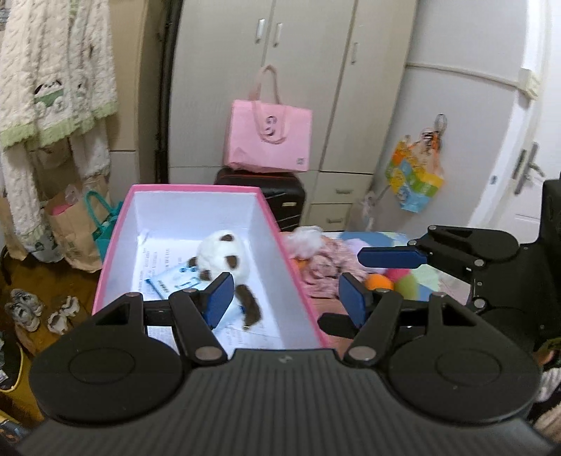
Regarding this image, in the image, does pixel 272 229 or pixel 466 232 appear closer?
pixel 466 232

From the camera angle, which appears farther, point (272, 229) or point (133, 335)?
point (272, 229)

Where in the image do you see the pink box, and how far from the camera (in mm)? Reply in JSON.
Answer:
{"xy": [279, 247], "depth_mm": 319}

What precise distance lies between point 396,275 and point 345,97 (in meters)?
0.928

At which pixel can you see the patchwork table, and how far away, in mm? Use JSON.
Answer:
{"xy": [379, 237], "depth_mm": 579}

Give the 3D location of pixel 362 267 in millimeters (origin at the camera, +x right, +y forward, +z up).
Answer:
(131, 418, -84)

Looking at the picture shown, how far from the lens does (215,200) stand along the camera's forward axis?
408mm

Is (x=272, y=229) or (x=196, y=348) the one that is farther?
(x=272, y=229)

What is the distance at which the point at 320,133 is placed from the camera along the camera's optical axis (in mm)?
1144

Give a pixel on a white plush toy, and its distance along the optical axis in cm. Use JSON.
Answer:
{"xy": [223, 254], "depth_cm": 33.9}

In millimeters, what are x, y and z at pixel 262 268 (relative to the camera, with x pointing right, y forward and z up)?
(-31, 383, -76)

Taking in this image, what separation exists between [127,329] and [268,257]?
0.974 ft

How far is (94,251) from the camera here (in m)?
0.855

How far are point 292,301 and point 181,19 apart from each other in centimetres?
100.4

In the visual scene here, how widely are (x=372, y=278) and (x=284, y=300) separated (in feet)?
0.582

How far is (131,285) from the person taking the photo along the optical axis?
0.320 metres

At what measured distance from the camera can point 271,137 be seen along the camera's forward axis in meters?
0.968

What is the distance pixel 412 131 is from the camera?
1086 mm

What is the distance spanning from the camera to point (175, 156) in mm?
1005

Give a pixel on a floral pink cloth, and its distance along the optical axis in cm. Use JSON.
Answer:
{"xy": [323, 263], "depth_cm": 39.3}

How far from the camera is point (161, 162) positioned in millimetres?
1091
